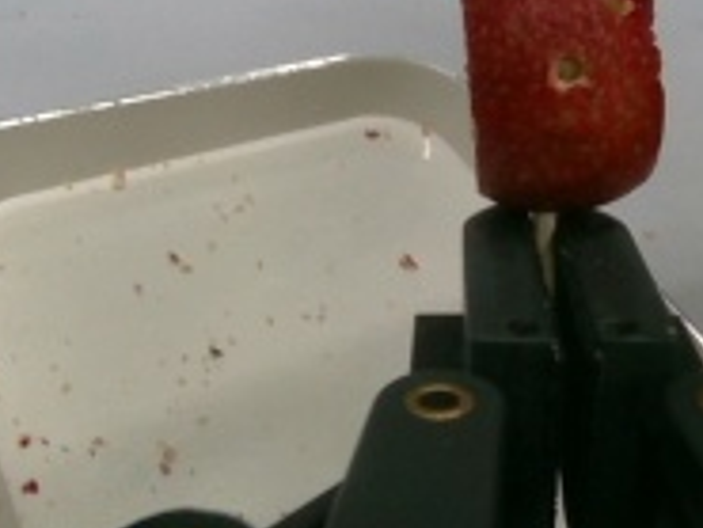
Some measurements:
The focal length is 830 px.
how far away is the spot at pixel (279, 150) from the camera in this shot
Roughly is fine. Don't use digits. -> Two hundred twenty-eight millimetres
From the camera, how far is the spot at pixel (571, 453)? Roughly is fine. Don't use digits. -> Eighty millimetres
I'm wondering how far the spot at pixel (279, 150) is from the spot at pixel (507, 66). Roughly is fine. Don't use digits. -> One hundred forty-seven millimetres
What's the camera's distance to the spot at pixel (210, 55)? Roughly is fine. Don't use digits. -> Two hundred fifty-five millimetres
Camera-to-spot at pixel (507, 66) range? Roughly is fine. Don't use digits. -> Eighty-six millimetres
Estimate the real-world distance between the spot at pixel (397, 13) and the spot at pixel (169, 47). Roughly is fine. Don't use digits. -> Eighty-two millimetres
